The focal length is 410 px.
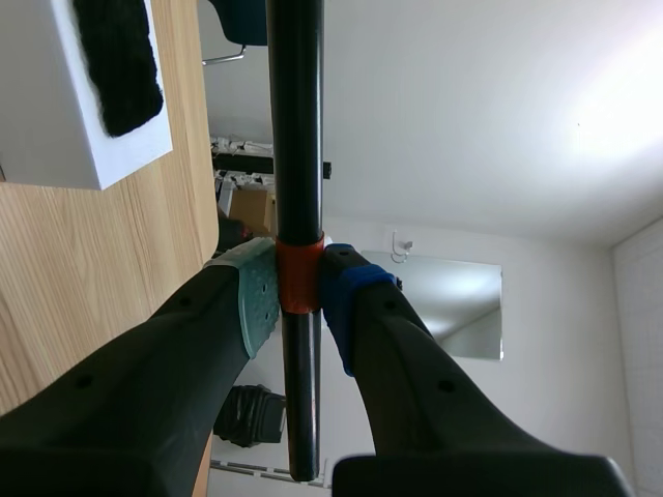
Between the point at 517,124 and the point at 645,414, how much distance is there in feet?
5.73

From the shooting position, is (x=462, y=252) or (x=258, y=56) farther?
(x=462, y=252)

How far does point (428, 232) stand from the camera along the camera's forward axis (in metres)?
2.69

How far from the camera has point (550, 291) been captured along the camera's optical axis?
254.0cm

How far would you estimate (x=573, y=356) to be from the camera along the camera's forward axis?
94.86 inches

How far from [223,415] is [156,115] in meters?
2.11

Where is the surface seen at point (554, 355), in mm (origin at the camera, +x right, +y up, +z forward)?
(1304, -661, 2418)

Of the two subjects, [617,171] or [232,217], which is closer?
[617,171]

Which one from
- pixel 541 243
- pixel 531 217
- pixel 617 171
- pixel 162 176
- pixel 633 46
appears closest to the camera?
pixel 162 176

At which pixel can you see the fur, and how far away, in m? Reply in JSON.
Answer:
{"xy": [119, 62], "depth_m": 0.285}

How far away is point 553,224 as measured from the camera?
2.40 m

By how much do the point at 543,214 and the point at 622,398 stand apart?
116.5 cm

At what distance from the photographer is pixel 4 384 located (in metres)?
0.32

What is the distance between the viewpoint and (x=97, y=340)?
426 mm

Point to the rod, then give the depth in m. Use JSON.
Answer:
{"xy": [295, 124], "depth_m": 0.100}

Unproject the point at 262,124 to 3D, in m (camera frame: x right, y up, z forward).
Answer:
(-0.344, 0.554, 1.849)

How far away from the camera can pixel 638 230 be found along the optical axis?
2323 millimetres

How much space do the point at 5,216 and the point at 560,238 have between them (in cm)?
281.9

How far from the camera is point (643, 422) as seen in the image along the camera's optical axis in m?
2.16
